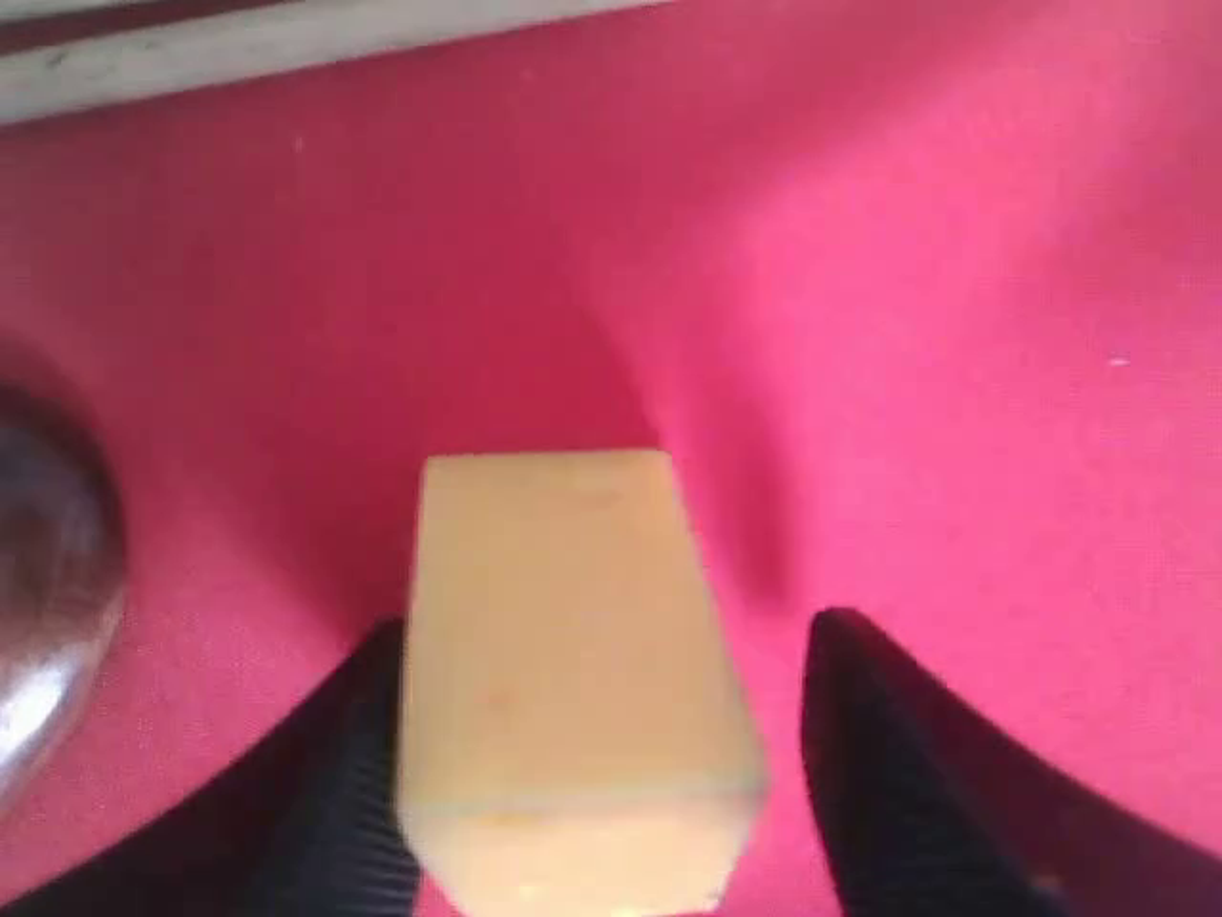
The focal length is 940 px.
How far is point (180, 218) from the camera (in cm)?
11.4
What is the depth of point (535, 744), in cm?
8.8
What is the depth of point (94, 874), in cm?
6.7
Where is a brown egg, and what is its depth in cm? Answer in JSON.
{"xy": [62, 526], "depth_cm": 11.2}
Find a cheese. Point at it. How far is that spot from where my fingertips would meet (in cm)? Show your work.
Where the fingertips would meet: pixel (619, 685), depth ≈ 12.0 cm
Cheese: pixel (583, 774), depth ≈ 8.6 cm
Ahead = object depth - fingertip depth = 8.6 - 12.0 = -3.4 cm
Right of the fingertips ≈ -0.4 cm
Down from the fingertips ≈ -0.2 cm
Straight-line distance = √(ahead² + right² + down²) = √((-3.4)² + (-0.4)² + (-0.2)²) = 3.4 cm
